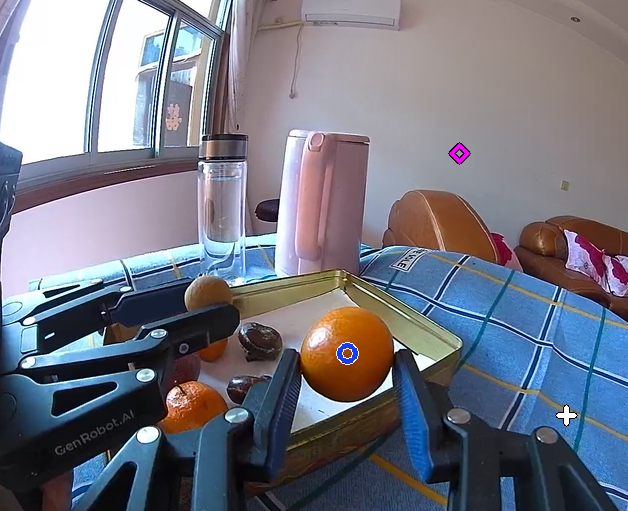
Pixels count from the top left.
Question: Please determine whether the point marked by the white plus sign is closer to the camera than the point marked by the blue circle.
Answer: no

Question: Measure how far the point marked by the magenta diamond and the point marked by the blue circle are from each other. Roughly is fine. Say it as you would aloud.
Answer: two hundred fifty-five centimetres

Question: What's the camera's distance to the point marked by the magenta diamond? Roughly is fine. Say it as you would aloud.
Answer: two hundred nineteen centimetres

